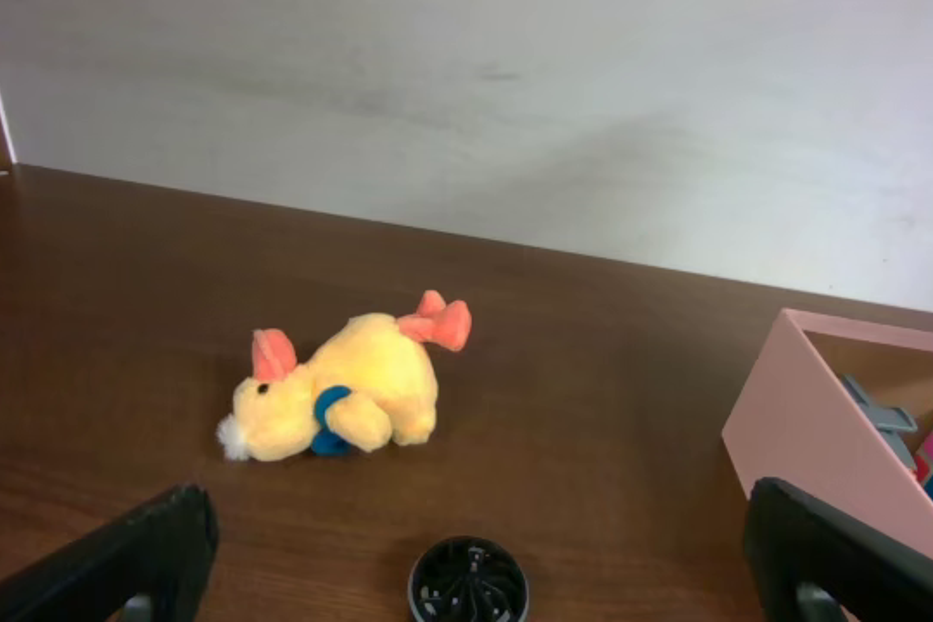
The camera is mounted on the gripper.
Do you need to move left to be aligned with the yellow plush toy? (Y/N)
Y
Lateral shift needed to align the end effector with the black disc?
left 0.6 centimetres
Approach-axis distance from fingertips to the yellow plush toy, please.
17.0 centimetres
Does pointing the jaws straight at the black disc require an upward or a downward shift in the gripper camera image?
down
